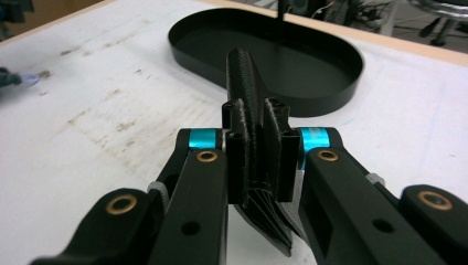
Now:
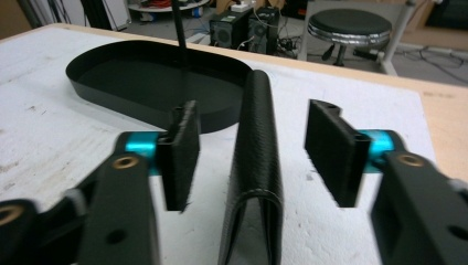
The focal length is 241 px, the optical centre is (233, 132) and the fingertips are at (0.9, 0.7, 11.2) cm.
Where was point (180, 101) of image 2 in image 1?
[274, 79]
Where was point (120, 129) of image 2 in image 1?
[218, 102]
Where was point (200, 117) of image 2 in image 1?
[291, 102]
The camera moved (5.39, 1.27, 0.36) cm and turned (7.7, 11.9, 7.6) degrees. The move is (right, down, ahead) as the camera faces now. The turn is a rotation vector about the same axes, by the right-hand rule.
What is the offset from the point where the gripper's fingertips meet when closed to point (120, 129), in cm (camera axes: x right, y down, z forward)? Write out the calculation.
Same point in image 1: (218, 102)
Lens distortion: small
Without the rotation = (218, 102) rotated by (-7.7, -11.9, -7.6) degrees = (165, 140)
Disparity in x = 165 − 120 = 45 px
Pixels from centre = 165 − 233 = -68 px
Depth = (focal length × move right − pixels from centre × move ahead) ÷ disparity = (241 × 5.39 − (-68) × 0.36) ÷ 45 = (1298.99 − (-24.48)) ÷ 45 = 1323.47 ÷ 45 = 29.4 cm
Right of the camera = (x − centre x) × depth ÷ focal length = (120 − 233) × 29.4 ÷ 241 = -13.8 cm
Down from the camera = (y − centre y) × depth ÷ focal length = (129 − 132) × 29.4 ÷ 241 = -0.4 cm
Offset = (right, down, depth) − fingertips = (-13.8, -0.4, 29.4) − (0.9, 0.7, 11.2) = (-14.7, -1.1, 18.2) cm
Would closing now pinch that exact spot? no
